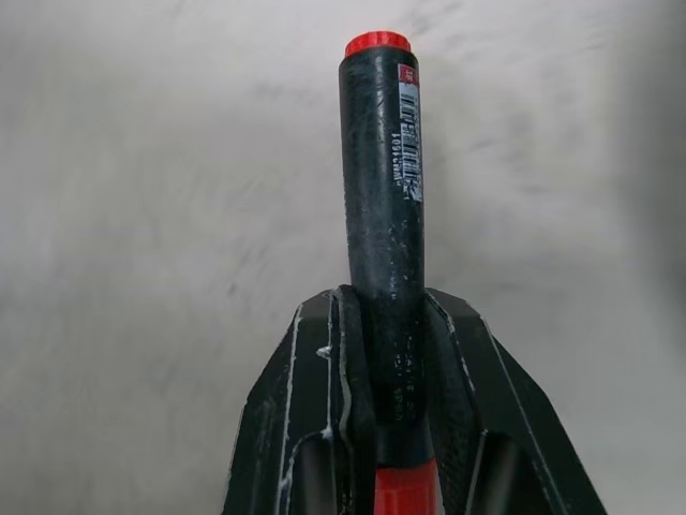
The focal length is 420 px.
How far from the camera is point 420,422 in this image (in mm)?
89

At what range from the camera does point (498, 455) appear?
6.0 cm

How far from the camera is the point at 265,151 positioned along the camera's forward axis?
0.123m

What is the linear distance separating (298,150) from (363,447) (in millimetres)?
87

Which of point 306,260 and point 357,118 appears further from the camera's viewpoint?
point 306,260

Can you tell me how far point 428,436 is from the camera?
0.089m

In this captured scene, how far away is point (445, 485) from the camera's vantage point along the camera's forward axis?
0.072 m

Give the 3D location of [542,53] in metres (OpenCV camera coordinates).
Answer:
(0.057, -0.057, 0.117)

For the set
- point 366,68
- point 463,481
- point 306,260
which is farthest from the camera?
point 306,260

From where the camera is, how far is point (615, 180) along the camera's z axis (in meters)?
0.115

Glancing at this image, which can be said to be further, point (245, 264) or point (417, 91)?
point (245, 264)

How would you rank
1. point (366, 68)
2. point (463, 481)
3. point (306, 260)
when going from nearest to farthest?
point (463, 481) < point (366, 68) < point (306, 260)

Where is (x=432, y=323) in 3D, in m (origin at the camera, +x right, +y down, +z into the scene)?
(0.018, 0.013, 0.082)

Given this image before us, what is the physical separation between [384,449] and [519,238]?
64 millimetres

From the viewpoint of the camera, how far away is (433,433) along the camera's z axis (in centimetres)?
8.0

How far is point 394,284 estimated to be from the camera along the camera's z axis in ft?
0.291

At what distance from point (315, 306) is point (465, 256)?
1.87 inches

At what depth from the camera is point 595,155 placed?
0.116m

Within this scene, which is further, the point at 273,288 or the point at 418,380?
the point at 273,288

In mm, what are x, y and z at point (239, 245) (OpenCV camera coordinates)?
(-29, -4, 122)

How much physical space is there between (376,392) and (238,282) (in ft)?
0.178
